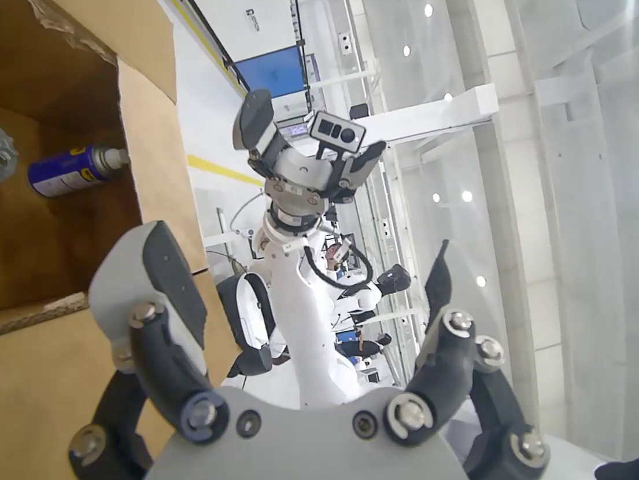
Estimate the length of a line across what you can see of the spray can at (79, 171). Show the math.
Physical size ≈ 4.4 cm
Edge pixels: (72, 150), (85, 189)
Size in pixels = √((85 - 72)² + (189 - 150)²) = 41 px
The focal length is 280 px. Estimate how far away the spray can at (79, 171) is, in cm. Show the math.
Depth = focal length × physical size / size in pixels = 280 × 4.4 / 41 = 30.0 cm
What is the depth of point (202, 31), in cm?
305.4
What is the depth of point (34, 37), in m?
0.212
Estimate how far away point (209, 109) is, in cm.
292.6
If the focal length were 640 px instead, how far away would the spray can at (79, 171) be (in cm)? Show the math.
Depth = focal length × physical size / size in pixels = 640 × 4.4 / 41 = 68.7 cm
